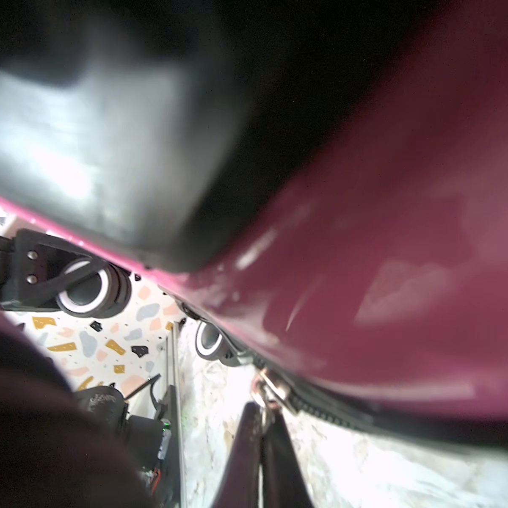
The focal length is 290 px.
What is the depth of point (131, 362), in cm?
73.1
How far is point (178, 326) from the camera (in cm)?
71.3
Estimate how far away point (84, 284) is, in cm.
27.0
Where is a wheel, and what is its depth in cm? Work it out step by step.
Location: (98, 297)
Edge pixels: (86, 279), (108, 317)
Size in the image = √((108 − 86)² + (317 − 279)²) = 44 px
True size ≈ 4.1 cm
Distance from the camera = focal length × true size ÷ size in the image = 290 × 4.1 ÷ 44 = 27.0 cm
